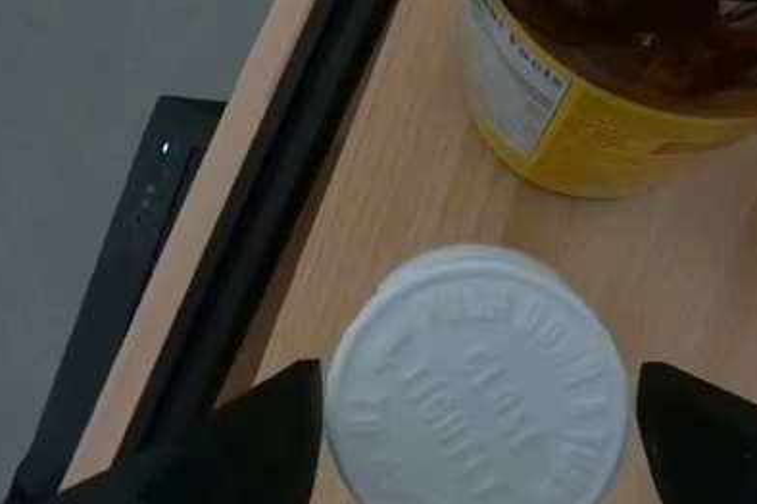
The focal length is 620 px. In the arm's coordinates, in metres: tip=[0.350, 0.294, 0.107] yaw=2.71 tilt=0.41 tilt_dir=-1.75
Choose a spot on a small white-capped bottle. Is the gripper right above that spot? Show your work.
Small white-capped bottle: at (475, 397)
Going straight down, the gripper lands at: (494, 395)
Offset right in the image: about -0.001 m
Offset up in the image: about 0.003 m
Image right, in the arm's axes = (cos(yaw), sin(yaw)) = (cos(2.71), sin(2.71)) = (-0.908, 0.418)
Image up, in the arm's axes = (-sin(yaw), cos(yaw)) = (-0.418, -0.908)
Move = offset right * image right + offset up * image up = -0.001 * (-0.908, 0.418) + 0.003 * (-0.418, -0.908) = (0.000, -0.003) m
New position = tip + move = (0.350, 0.294) + (0.000, -0.003) = (0.350, 0.291) m
Length of the move = sqrt(0.000^2 + (-0.003)^2) = 0.003 m
Lined up (within 0.02 m)? 0.003 < 0.02, so yes
